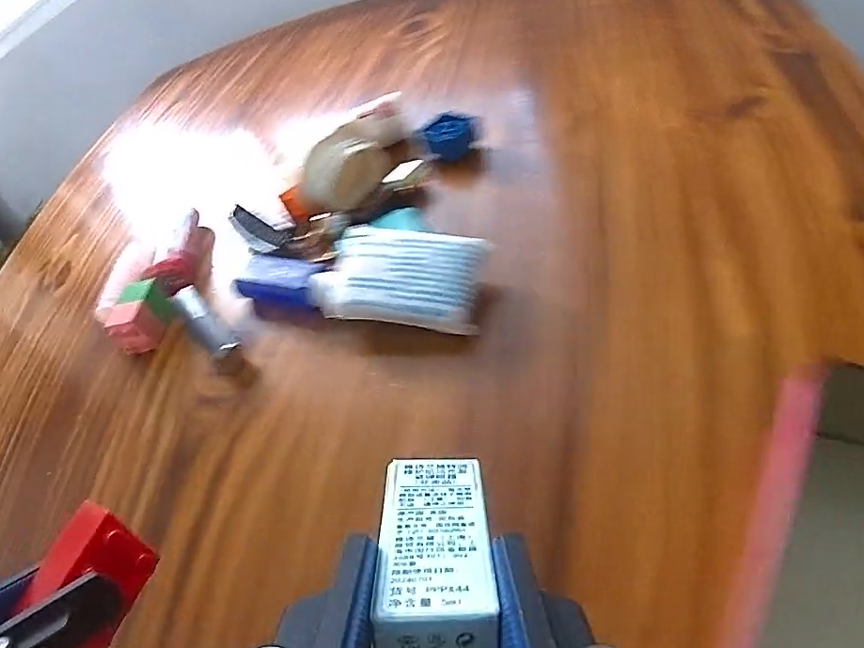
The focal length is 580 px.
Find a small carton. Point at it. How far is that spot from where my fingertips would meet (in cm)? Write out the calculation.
Where the fingertips would meet: at (435, 563), depth ≈ 12.9 cm
Small carton: at (433, 616), depth ≈ 10.1 cm
Forward = object depth - fingertip depth = 10.1 - 12.9 = -2.8 cm
Right of the fingertips ≈ -0.1 cm
Down from the fingertips ≈ 0.2 cm
Distance = sqrt(forward^2 + right^2 + down^2) = sqrt((-2.8)^2 + (-0.1)^2 + 0.2^2) = 2.8 cm
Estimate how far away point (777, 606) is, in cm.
17.8
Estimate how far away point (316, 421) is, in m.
0.293
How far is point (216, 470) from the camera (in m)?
0.297
